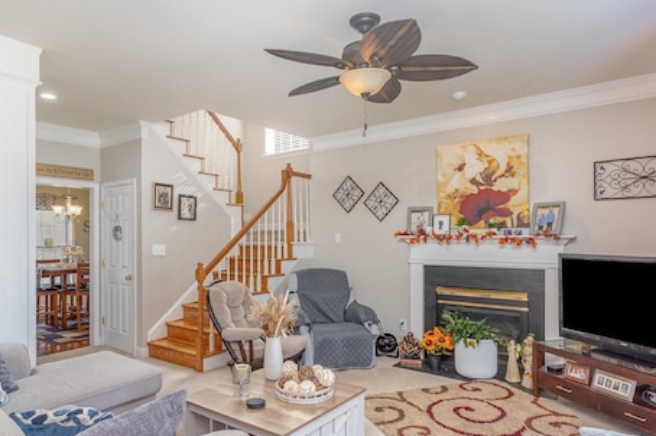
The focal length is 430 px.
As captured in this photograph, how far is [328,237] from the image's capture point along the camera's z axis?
550 cm

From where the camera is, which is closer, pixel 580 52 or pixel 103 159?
pixel 580 52

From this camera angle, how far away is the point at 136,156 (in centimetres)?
486

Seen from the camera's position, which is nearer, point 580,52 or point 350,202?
point 580,52

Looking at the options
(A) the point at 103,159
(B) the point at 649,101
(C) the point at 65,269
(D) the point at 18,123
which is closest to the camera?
(D) the point at 18,123

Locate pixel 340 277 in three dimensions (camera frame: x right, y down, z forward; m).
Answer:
(0.13, 0.71, 4.95)

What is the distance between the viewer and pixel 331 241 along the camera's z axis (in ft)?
18.0

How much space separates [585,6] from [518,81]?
1197 mm

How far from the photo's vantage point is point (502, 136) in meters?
4.36

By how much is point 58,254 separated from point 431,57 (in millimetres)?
8819

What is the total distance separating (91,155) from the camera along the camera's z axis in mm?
5204

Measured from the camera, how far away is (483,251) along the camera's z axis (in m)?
4.34

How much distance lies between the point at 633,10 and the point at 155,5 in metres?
2.74

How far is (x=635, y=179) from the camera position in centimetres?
370

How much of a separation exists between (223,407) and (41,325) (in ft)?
18.9

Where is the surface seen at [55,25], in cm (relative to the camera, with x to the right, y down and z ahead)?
(-169, -119, 262)

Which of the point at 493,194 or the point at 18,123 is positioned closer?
the point at 18,123

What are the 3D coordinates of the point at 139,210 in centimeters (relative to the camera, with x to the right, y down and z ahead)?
(-217, -8, 478)

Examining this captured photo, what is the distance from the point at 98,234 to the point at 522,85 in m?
4.93

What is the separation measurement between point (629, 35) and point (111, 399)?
13.0ft

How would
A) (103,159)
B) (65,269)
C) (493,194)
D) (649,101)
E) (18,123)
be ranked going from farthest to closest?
(65,269) → (103,159) → (493,194) → (649,101) → (18,123)

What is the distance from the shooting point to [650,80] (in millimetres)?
3623

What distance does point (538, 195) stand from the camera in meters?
4.17
